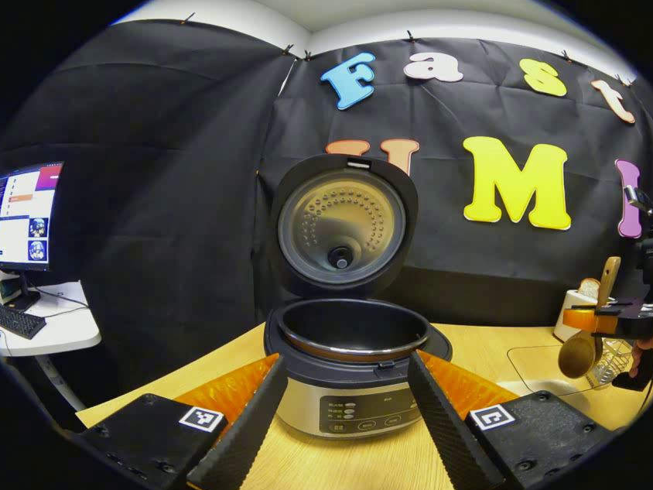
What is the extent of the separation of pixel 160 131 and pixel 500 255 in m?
1.140

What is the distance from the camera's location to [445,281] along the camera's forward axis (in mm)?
632

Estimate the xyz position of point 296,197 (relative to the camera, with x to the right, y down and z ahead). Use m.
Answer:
(-0.040, -0.071, 0.320)

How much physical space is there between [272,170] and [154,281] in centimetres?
60.2

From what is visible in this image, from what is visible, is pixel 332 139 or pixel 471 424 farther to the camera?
pixel 332 139

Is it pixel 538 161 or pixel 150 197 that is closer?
pixel 538 161

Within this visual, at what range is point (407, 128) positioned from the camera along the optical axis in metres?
0.702

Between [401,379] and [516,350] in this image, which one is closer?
[401,379]

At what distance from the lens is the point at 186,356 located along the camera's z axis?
710 mm

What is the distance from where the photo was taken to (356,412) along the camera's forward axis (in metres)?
0.171

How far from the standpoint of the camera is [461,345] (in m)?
0.483

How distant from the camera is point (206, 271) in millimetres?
778

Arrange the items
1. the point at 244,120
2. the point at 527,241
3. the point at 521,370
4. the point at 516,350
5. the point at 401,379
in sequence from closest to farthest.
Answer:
1. the point at 401,379
2. the point at 521,370
3. the point at 516,350
4. the point at 527,241
5. the point at 244,120

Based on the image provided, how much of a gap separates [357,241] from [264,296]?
2.044 feet

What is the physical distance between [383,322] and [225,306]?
0.671 meters

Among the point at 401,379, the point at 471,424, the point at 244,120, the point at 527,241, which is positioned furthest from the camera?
the point at 244,120

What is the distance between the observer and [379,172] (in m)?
0.312

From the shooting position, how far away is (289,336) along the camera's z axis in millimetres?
223

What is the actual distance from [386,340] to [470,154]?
63.3 cm

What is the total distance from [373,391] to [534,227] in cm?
67.0

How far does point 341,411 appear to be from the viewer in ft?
0.558

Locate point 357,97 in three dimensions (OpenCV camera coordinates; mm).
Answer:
(100, -638, 784)

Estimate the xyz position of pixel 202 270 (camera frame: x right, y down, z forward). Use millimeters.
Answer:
(-425, 93, 765)
